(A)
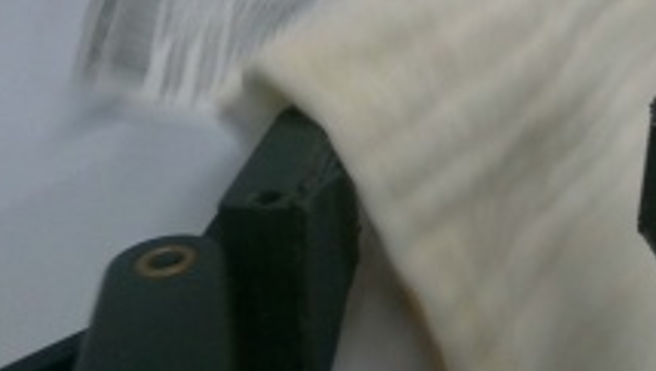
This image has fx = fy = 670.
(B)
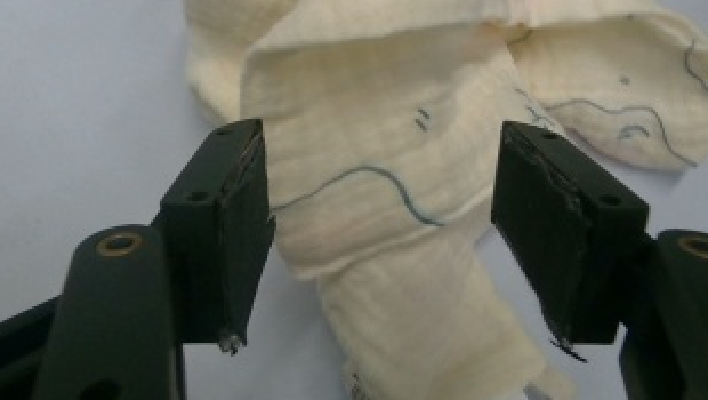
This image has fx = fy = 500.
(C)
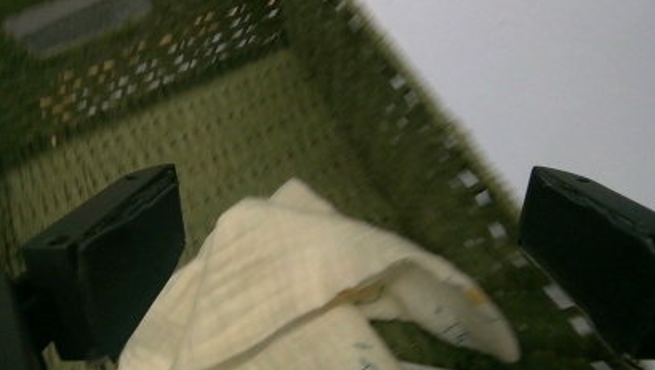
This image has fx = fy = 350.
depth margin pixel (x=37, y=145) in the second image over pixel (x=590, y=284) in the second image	9 cm.
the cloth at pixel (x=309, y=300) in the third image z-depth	18 cm.
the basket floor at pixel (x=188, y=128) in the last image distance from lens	27 cm.
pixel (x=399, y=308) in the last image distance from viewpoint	21 cm.
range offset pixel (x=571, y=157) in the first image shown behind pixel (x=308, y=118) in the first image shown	3 cm.
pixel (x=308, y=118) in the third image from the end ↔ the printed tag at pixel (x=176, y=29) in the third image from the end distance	6 cm.
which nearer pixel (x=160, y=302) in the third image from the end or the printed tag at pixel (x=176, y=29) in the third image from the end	Pixel (x=160, y=302) in the third image from the end.
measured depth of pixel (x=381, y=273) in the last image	19 cm.
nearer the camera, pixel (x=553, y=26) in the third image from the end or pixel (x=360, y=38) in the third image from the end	Pixel (x=360, y=38) in the third image from the end.
